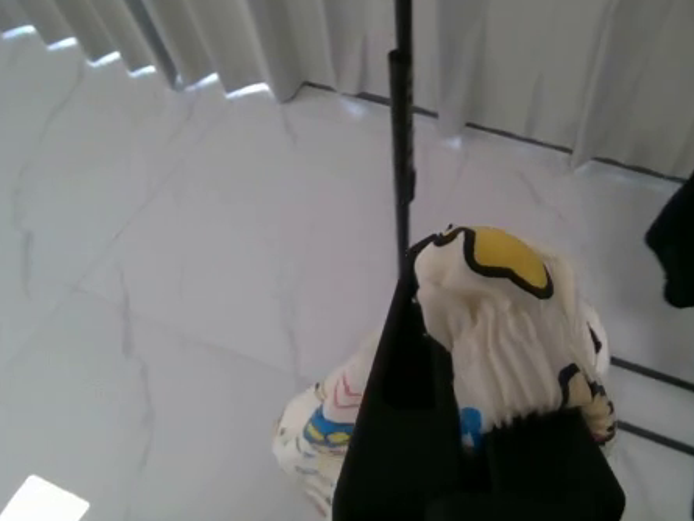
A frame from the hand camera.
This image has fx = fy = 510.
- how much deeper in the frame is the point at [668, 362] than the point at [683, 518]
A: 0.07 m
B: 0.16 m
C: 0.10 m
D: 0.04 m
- B
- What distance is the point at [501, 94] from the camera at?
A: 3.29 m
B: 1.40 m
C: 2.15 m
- B
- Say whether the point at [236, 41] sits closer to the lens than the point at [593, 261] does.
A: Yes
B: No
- B
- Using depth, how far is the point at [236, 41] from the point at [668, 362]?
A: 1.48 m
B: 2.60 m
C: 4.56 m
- A
